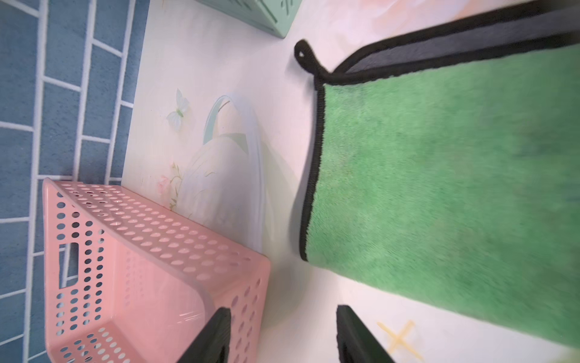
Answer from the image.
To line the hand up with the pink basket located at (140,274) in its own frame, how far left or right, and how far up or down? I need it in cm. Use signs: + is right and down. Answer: (-22.2, 16.1)
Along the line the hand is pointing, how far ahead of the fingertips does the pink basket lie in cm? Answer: 15.8
